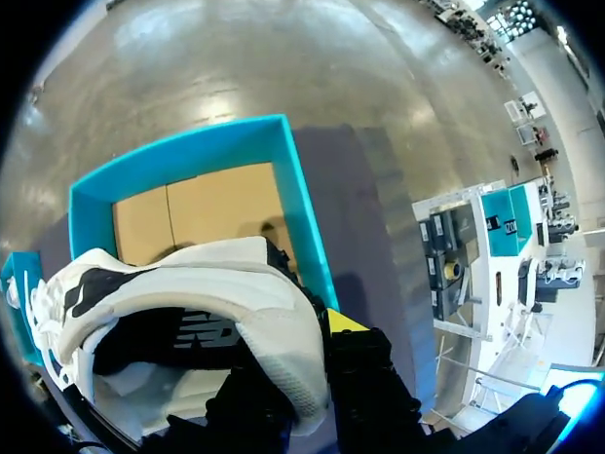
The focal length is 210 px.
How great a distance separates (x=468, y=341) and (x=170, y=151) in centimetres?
278.6

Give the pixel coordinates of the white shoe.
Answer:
(214, 297)

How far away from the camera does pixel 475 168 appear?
5.980ft

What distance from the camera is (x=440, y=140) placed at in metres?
1.659

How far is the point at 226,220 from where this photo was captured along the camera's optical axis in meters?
0.346

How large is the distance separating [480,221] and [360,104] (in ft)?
4.247

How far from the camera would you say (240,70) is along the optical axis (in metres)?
1.211

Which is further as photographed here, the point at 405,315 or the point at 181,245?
the point at 405,315

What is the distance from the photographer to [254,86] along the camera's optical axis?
1.224m

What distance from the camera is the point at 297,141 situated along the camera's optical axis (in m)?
0.401

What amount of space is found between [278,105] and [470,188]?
1.272 m

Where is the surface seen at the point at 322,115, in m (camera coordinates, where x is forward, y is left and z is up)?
(1.324, -0.137, 0.809)

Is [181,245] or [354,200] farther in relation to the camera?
[354,200]

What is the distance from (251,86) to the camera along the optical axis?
121.8 centimetres

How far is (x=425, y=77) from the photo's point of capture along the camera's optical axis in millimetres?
1821

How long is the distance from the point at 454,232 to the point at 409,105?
59.00 inches

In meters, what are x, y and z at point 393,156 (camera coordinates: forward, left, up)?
(0.464, -0.227, 0.182)

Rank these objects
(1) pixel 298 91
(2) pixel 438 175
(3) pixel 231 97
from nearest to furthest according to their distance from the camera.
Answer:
1. (3) pixel 231 97
2. (1) pixel 298 91
3. (2) pixel 438 175
